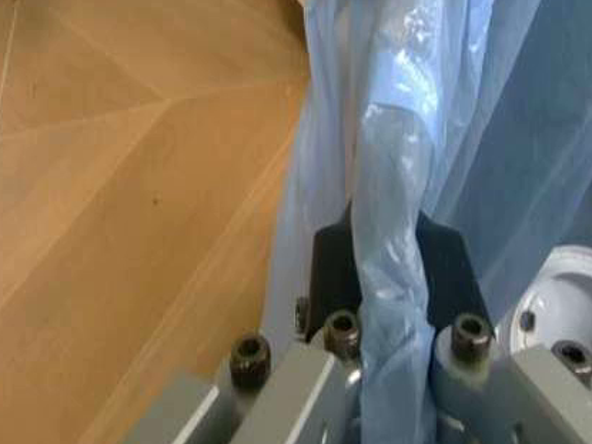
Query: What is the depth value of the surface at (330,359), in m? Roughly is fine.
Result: 0.08
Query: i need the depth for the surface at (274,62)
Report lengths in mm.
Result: 578
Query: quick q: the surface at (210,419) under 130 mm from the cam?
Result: Yep.
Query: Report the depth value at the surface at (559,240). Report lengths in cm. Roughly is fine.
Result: 25
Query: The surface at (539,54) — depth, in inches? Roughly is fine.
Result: 7
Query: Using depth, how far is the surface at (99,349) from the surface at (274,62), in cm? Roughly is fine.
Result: 31
